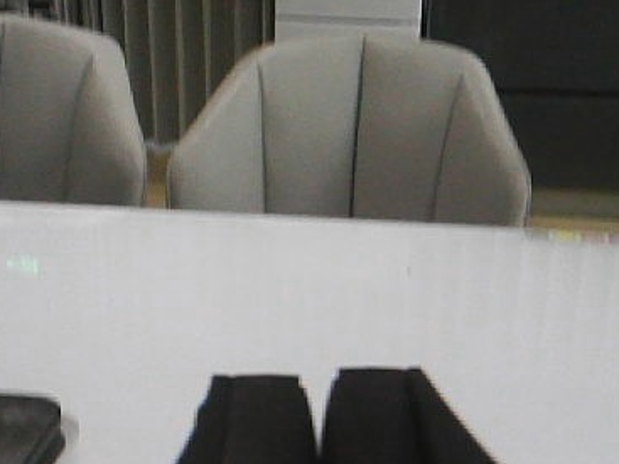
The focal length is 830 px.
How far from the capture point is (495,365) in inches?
23.78

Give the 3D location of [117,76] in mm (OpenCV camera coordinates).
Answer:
(-274, -221, 1176)

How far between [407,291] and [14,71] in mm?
765

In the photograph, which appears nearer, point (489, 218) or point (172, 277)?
point (172, 277)

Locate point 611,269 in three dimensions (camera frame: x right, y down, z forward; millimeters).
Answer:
(282, 34, 786)

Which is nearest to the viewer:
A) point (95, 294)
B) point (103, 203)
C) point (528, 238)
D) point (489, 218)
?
point (95, 294)

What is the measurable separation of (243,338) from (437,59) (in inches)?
25.91

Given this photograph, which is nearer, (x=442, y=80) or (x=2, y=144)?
(x=442, y=80)

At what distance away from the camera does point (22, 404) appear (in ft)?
1.498

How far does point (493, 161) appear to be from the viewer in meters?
1.055

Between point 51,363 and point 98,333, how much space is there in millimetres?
55

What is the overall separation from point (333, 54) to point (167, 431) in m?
0.795

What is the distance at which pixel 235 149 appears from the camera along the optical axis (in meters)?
1.151

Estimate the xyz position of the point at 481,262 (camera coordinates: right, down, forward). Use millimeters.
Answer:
(164, 29, 797)

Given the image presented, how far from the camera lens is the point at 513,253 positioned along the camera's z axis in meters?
0.818

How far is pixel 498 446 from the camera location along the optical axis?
0.509 metres

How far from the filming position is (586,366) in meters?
0.608

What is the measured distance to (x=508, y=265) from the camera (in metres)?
0.789

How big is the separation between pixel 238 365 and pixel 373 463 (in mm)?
507

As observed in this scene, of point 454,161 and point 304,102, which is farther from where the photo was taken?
point 304,102

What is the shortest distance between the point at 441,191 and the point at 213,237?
402mm

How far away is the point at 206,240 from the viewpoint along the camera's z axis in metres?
0.834

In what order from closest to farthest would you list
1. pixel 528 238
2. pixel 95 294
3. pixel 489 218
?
pixel 95 294, pixel 528 238, pixel 489 218
